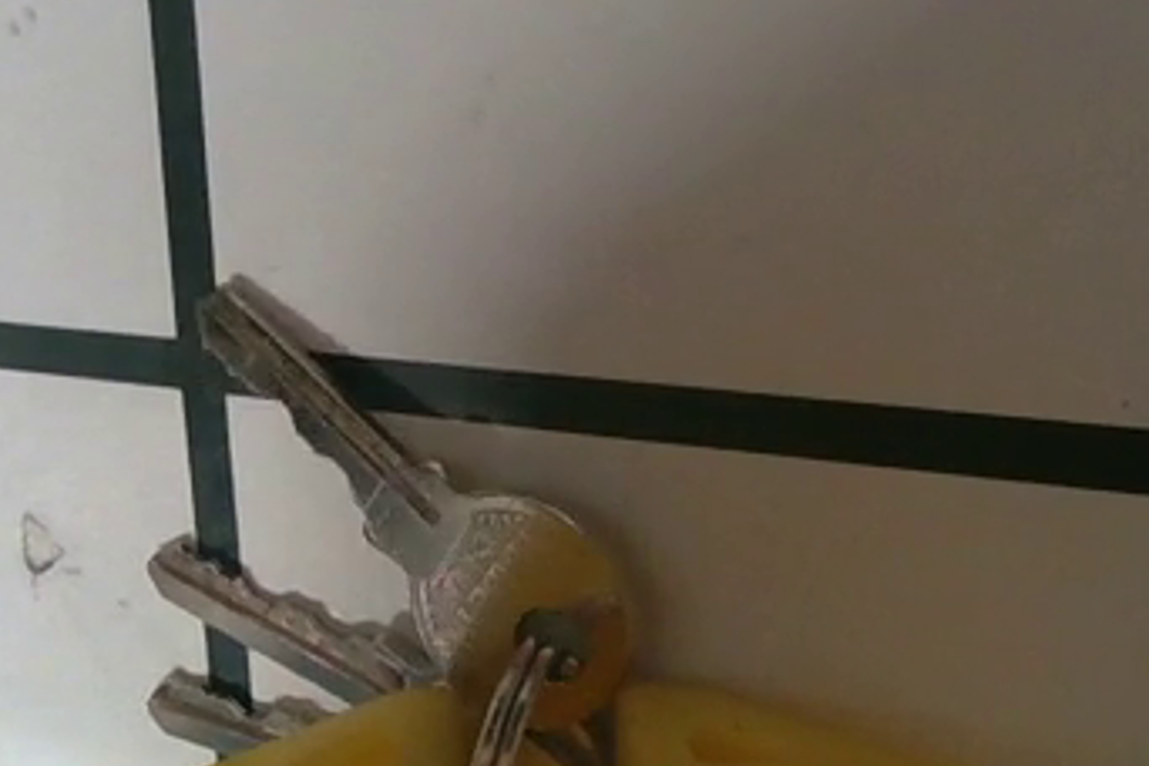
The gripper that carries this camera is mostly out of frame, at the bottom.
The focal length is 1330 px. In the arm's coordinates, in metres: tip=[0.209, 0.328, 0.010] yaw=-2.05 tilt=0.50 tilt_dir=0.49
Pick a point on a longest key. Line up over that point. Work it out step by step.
Longest key: pixel (327, 408)
Where the gripper would land: (539, 755)
Offset right in the picture ≈ -0.016 m
Offset up in the picture ≈ 0.024 m
Picture right, in the arm's axes = (cos(yaw), sin(yaw)) = (cos(-2.05), sin(-2.05)) = (-0.461, -0.887)
Picture up, in the arm's axes = (-sin(yaw), cos(yaw)) = (0.887, -0.461)
Move = offset right · picture right + offset up · picture up = -0.016 · (-0.461, -0.887) + 0.024 · (0.887, -0.461) = (0.029, 0.003) m
New position = tip + move = (0.209, 0.328) + (0.029, 0.003) = (0.238, 0.331) m
Length of the move = √(0.029² + 0.003²) = 0.029 m
Lined up to begin with (within 0.02 m)? 0.029 ≥ 0.02, so no
